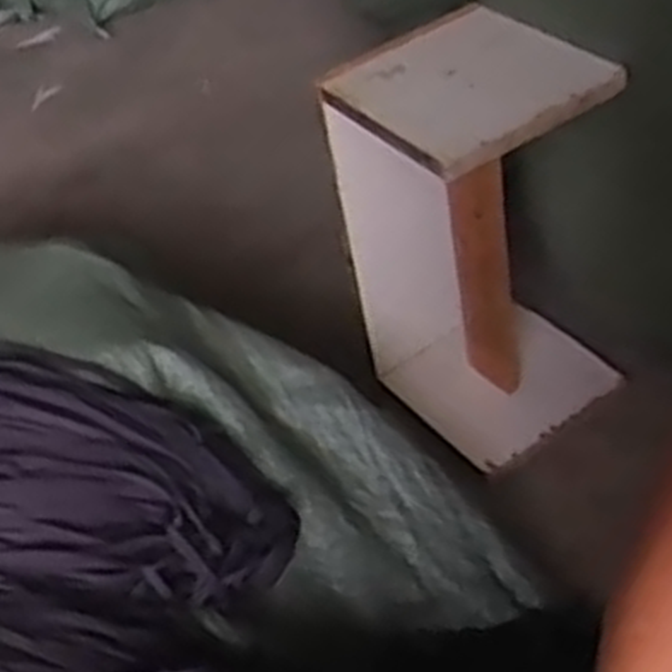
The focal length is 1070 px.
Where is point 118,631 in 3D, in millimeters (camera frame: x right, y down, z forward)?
(-143, 194, 711)

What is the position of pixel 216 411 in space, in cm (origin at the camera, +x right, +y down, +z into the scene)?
(-10.3, 6.4, 92.1)

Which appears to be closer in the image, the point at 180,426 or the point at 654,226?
the point at 180,426

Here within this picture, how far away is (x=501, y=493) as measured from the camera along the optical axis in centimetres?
115.0

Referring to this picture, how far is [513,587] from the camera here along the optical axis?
1016 millimetres

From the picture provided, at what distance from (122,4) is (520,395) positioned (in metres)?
1.562

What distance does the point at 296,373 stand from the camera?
1.031m

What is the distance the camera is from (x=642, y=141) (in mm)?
1011

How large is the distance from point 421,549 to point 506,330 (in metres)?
0.326

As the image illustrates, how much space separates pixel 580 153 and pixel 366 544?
468mm

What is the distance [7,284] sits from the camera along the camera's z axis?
93.6 centimetres

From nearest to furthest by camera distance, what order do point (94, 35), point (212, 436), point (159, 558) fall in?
point (159, 558)
point (212, 436)
point (94, 35)

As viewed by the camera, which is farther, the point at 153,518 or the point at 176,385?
the point at 176,385

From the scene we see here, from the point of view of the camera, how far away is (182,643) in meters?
0.740

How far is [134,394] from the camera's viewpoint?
0.848 m

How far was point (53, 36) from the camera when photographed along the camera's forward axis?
2.444m

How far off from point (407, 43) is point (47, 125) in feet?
4.081

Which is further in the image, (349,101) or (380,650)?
(349,101)

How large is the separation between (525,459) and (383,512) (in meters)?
0.220

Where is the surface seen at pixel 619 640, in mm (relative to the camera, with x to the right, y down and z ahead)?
(106, 114, 401)

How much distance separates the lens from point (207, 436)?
33.01 inches

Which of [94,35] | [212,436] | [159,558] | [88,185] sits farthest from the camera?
[94,35]

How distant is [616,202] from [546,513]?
33.9cm
